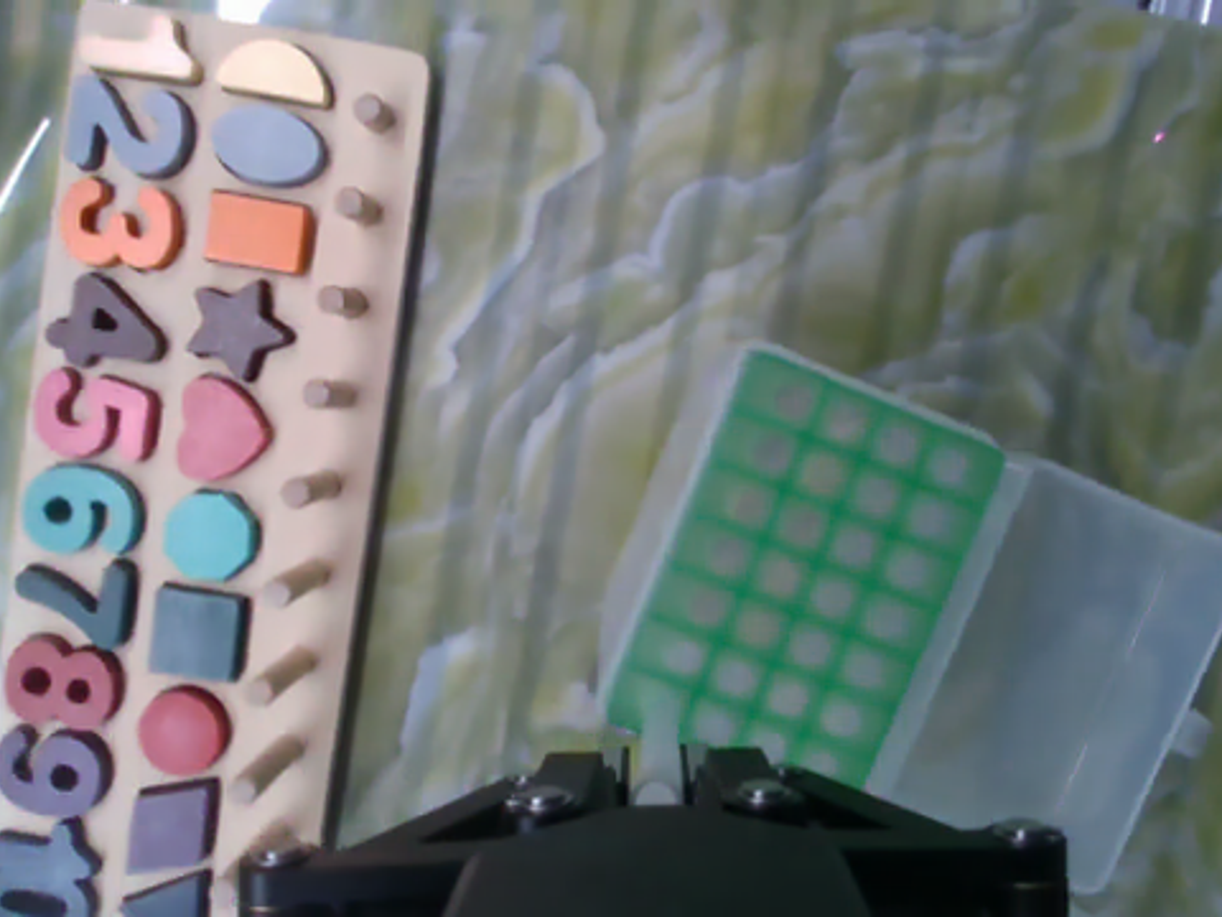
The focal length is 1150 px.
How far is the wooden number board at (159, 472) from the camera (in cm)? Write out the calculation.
True span ~ 14.5 cm
Edges: (24, 457), (373, 497)
Span in the image = sqrt((373 - 24)**2 + (497 - 457)**2) = 351 px
Distance = focal length * true span / span in the image = 1150 * 14.5 / 351 = 47.5 cm
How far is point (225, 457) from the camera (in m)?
0.473
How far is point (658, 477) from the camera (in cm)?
47.9
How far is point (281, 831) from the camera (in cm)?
49.0
